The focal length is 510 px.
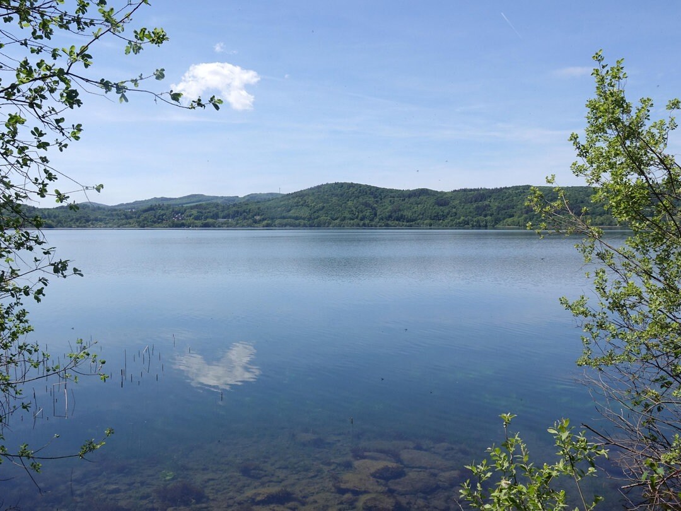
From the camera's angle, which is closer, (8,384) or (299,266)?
(8,384)

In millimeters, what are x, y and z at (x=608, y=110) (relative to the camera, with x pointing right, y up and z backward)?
(4277, 2333, -8670)

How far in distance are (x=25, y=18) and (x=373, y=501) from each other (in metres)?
9.29

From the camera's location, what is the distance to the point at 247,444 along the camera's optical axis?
1196 centimetres

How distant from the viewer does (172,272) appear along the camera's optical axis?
43.5m

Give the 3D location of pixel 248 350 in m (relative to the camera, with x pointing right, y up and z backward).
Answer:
(-3.58, -3.64, -19.52)

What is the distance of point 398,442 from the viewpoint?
39.9ft

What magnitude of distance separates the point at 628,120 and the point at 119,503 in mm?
11181

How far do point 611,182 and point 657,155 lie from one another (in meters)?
0.78

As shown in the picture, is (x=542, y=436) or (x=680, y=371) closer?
(x=680, y=371)

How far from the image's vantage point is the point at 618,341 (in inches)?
773

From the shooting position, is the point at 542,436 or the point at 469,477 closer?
the point at 469,477

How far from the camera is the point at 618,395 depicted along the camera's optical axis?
47.0 feet

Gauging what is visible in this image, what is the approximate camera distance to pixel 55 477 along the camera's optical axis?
33.6 ft

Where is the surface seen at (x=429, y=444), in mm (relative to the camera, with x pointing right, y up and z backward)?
(2017, -4375, -12137)

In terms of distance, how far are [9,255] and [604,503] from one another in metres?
10.7

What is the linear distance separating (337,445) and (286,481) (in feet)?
6.04

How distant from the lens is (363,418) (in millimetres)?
13440

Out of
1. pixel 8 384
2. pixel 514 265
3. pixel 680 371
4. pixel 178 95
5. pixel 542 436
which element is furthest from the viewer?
pixel 514 265

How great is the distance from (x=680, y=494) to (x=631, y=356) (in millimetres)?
6883

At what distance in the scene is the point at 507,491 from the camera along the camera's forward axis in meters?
4.25

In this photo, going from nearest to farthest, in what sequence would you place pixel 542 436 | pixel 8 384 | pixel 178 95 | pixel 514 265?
pixel 178 95, pixel 8 384, pixel 542 436, pixel 514 265

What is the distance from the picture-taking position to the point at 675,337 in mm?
8628
